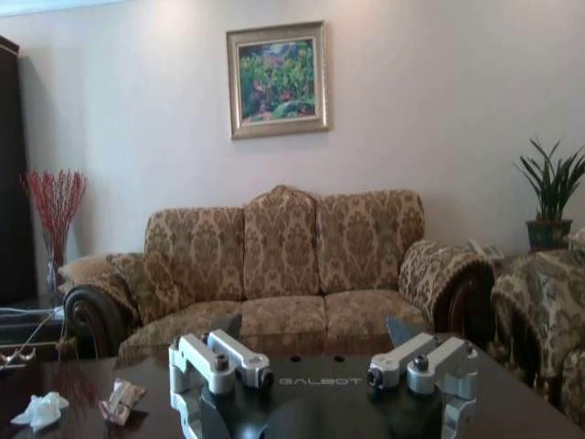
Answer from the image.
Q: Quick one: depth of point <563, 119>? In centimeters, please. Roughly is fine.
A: It's 222 cm away.
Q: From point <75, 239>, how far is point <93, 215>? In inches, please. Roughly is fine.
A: About 9 in, straight-line.
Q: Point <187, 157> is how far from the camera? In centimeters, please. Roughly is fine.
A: It's about 243 cm away.
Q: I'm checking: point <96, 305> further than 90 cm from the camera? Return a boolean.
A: true
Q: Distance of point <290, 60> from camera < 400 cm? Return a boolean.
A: true
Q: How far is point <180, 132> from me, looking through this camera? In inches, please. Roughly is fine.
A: Roughly 95 in from the viewpoint.
